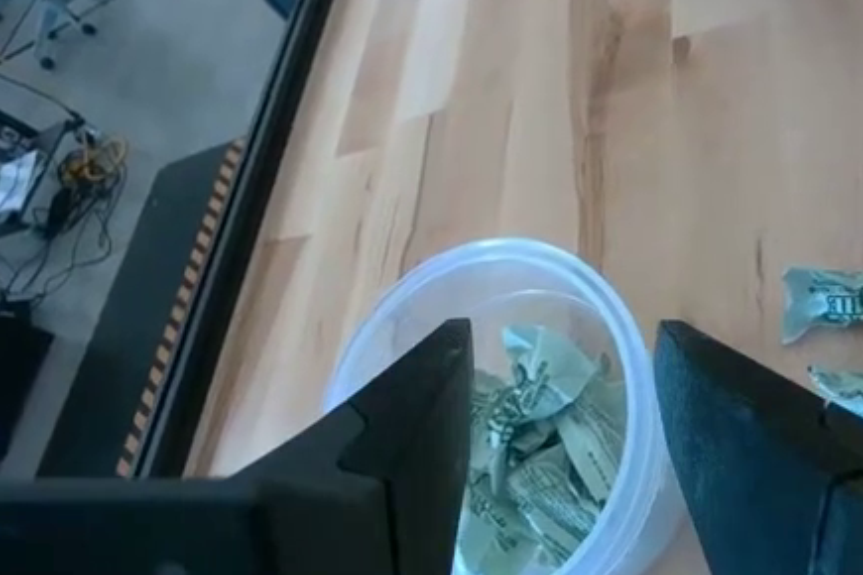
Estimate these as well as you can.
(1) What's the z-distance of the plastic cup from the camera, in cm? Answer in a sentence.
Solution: Seen from the camera, the plastic cup lies at a depth of 19.6 centimetres.
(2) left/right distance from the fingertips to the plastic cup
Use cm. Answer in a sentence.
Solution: The arm's lateral step to align the jaws with the plastic cup is 1.1 centimetres to the left.
